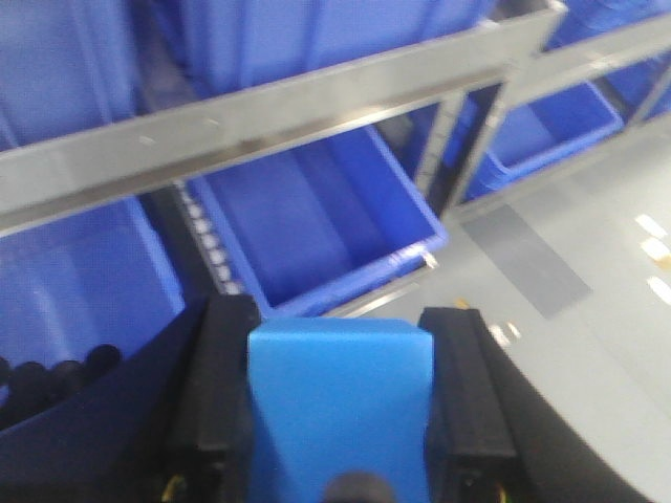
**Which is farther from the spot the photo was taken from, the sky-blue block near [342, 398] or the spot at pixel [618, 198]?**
spot at pixel [618, 198]

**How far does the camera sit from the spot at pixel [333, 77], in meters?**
0.533

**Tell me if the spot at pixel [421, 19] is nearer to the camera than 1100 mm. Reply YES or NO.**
YES

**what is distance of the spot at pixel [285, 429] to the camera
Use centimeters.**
10.2

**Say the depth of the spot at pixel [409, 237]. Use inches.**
37.3

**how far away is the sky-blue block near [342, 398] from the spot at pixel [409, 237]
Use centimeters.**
86.0

